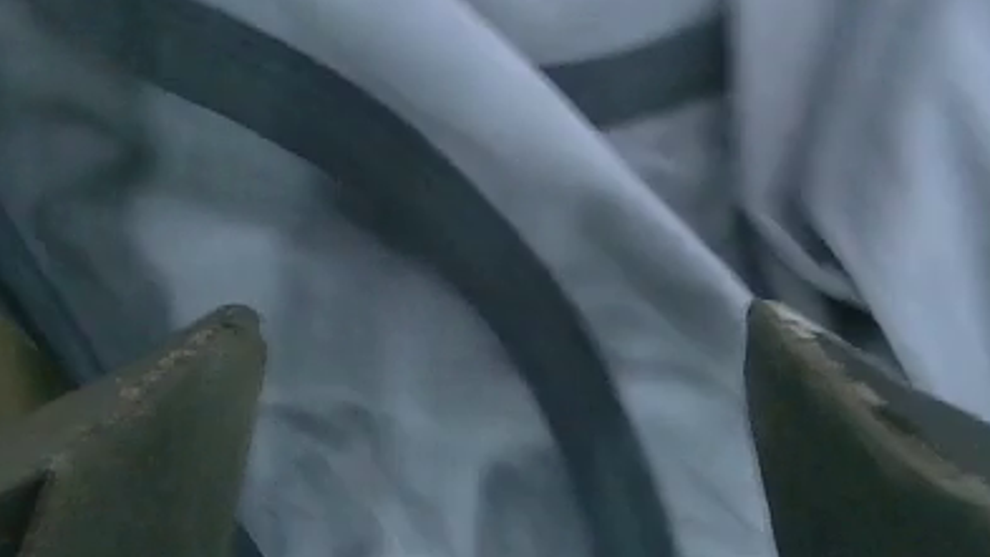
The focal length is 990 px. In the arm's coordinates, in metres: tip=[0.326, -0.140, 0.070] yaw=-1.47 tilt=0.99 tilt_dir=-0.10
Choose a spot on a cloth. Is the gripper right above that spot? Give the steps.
Cloth: pixel (794, 41)
Where the gripper would land: (437, 319)
Gap right in the image ≈ 0.067 m
Gap up in the image ≈ 0.055 m
Image right, in the arm's axes = (cos(yaw), sin(yaw)) = (cos(-1.47), sin(-1.47)) = (0.101, -0.995)
Image up, in the arm's axes = (-sin(yaw), cos(yaw)) = (0.995, 0.101)
Move = gap right × image right + gap up × image up = 0.067 × (0.101, -0.995) + 0.055 × (0.995, 0.101) = (0.061, -0.061) m
Goal = tip + move = (0.326, -0.140) + (0.061, -0.061) = (0.387, -0.201) m
Length of the move = √(0.061² + (-0.061)²) = 0.086 m
Lined up (within 0.02 m)? 0.086 ≥ 0.02, so no
